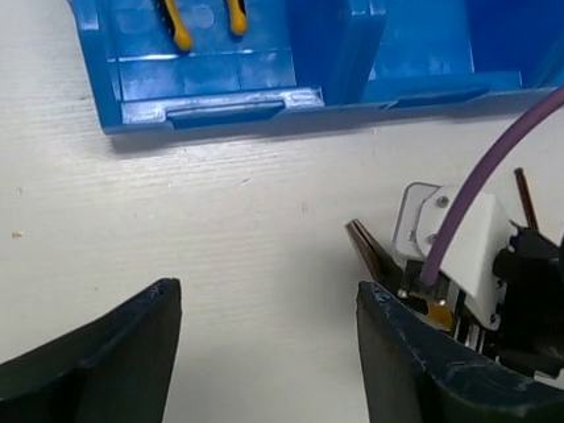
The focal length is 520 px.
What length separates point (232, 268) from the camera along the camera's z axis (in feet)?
1.236

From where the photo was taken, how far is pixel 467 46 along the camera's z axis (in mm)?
424

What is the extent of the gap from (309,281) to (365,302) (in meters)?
0.264

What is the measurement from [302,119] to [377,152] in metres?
0.065

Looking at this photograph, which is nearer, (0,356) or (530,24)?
(0,356)

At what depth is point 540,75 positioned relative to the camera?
1.211ft

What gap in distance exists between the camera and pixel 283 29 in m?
0.386

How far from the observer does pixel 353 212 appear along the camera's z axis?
40.0 centimetres

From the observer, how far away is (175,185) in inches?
14.50

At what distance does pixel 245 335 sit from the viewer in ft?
1.239

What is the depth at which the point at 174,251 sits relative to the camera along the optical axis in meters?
0.367

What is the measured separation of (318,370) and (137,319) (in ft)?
0.995

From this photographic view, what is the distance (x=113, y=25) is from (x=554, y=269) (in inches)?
12.33

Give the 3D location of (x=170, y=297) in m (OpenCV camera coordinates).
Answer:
(-0.030, 0.023, 0.138)

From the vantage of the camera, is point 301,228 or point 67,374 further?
point 301,228

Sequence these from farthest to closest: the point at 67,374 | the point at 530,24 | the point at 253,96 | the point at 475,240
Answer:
the point at 530,24, the point at 253,96, the point at 475,240, the point at 67,374

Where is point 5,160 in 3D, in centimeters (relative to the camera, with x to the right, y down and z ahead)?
(-18.2, -3.4, 34.3)

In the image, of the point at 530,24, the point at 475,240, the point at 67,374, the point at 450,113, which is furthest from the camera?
the point at 450,113

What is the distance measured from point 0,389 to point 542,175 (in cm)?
45.9

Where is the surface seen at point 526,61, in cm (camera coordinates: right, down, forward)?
(17.5, -10.8, 37.2)

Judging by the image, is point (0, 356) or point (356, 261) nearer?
point (0, 356)

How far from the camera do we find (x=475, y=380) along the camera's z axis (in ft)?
0.247

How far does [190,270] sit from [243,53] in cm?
16.1
